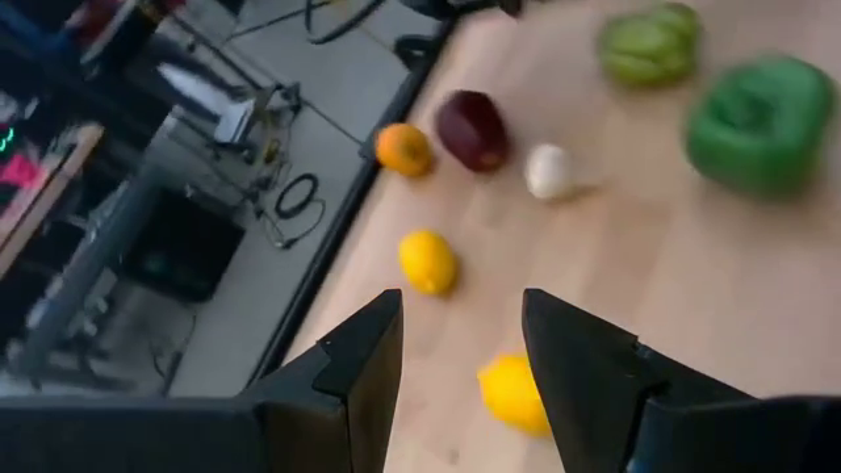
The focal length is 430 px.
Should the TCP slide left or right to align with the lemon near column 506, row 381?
Right
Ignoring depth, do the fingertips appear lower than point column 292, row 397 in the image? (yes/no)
No
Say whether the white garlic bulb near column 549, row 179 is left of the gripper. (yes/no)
No
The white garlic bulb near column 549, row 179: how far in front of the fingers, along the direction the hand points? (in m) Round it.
0.26 metres
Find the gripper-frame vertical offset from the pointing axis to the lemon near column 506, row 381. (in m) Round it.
Down 0.13 metres
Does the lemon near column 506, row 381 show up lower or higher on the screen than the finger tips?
Lower
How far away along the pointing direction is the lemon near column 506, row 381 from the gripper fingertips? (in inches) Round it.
6 inches
